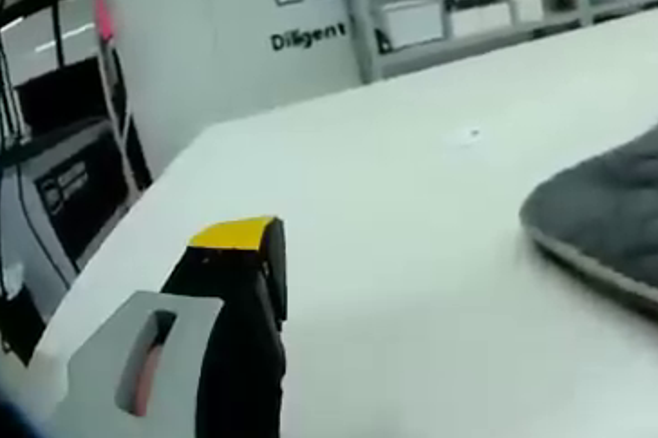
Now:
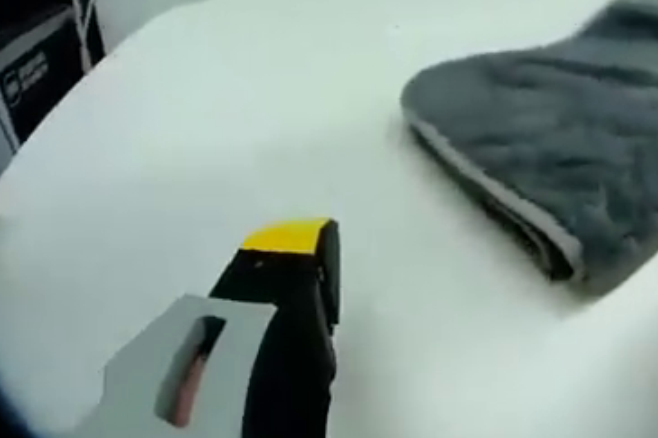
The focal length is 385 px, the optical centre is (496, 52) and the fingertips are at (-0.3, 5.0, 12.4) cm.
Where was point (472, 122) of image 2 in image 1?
[612, 233]
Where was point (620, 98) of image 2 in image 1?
out of view
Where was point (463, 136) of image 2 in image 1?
[611, 251]
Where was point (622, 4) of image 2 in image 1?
out of view
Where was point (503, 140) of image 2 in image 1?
[656, 247]
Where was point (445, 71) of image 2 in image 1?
[564, 183]
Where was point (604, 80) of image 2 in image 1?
out of view
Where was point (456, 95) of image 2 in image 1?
[584, 207]
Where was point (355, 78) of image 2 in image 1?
[451, 198]
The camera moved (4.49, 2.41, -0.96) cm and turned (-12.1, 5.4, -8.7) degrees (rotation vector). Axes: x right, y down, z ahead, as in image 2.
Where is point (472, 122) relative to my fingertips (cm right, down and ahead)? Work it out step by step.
In image 1: (612, 233)
Lens distortion: too large to triangulate
Depth ~ 20.7 cm
Right of the camera = (x - centre x) * depth / focal length = (472 - 496) * 20.7 / 385 = -1.3 cm
Down from the camera = (y - centre y) * depth / focal length = (122 - 52) * 20.7 / 385 = 3.8 cm
From the fingertips = (right, down, depth) - fingertips = (-1.3, 3.8, 20.7) - (-0.3, 5.0, 12.4) = (-1.0, -1.2, 8.3) cm
Between the fingers? no
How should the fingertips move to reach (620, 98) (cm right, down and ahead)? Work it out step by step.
In image 1: out of view, so can't triangulate
Depth ~ 22.1 cm
Right of the camera ~ 7.5 cm
Down from the camera ~ 2.8 cm
From the fingertips = (right, down, depth) - fingertips = (7.5, 2.8, 22.1) - (-0.3, 5.0, 12.4) = (7.8, -2.2, 9.7) cm
Between the fingers? no
